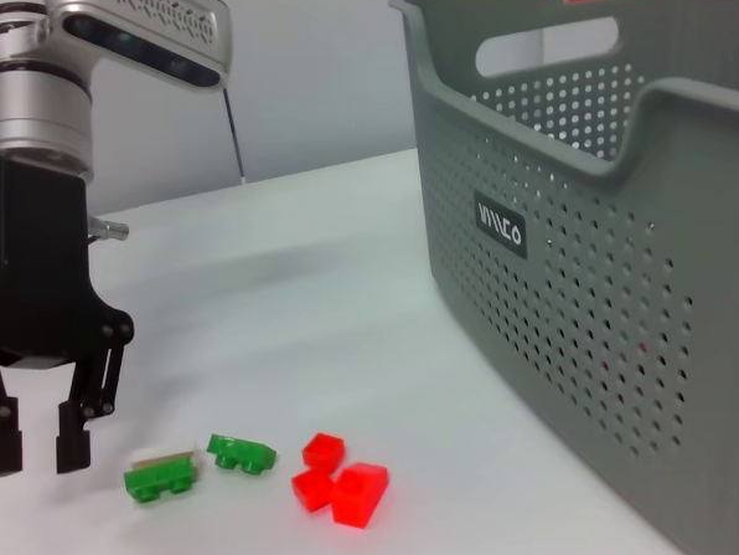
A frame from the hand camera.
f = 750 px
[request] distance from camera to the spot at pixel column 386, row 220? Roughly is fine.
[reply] 0.64 meters.
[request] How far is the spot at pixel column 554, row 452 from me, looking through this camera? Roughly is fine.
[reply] 0.37 meters.
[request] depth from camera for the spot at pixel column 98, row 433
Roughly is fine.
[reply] 0.43 meters.
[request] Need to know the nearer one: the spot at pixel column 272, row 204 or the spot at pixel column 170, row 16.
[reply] The spot at pixel column 170, row 16.
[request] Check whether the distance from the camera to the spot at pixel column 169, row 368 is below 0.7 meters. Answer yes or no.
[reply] Yes.
